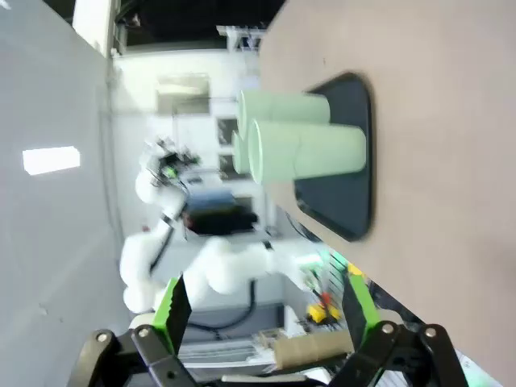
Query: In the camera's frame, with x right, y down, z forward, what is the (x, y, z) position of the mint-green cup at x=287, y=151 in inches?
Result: (1.2, -2.5, 14.4)
